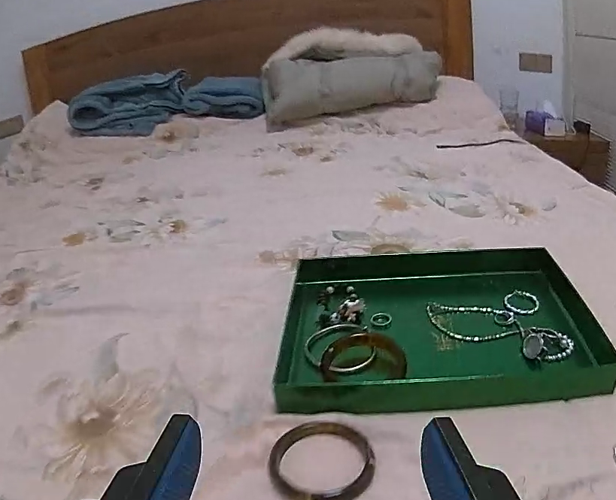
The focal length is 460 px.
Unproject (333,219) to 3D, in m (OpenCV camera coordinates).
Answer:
(0.039, -0.047, 0.711)

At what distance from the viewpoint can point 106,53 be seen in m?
1.655

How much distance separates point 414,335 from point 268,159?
74.7 centimetres

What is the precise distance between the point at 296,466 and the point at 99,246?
0.556 m

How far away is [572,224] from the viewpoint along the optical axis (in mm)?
638

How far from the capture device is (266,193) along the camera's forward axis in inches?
33.79

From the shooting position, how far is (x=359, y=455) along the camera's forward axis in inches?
12.28

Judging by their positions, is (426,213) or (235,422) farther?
(426,213)

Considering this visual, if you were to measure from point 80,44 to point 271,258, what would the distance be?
162.3 cm

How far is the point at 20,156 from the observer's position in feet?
4.552

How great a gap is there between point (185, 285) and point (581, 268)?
50.0 centimetres

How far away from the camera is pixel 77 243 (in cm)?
74.4

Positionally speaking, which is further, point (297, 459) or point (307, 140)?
point (307, 140)

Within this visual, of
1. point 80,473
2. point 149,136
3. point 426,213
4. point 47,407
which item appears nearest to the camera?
point 80,473

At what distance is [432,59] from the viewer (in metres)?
1.354

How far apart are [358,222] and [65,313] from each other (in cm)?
43.2

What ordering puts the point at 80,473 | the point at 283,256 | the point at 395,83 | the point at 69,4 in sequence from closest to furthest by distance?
the point at 80,473
the point at 283,256
the point at 395,83
the point at 69,4

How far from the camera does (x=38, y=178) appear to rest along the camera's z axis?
4.146 feet

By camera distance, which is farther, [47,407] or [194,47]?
[194,47]

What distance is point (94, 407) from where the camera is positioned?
0.375 metres

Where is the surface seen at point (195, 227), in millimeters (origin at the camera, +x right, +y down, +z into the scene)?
(-182, -39, 741)

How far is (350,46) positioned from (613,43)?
102.0 centimetres

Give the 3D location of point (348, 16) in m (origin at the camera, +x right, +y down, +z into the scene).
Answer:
(0.152, -0.904, 1.618)
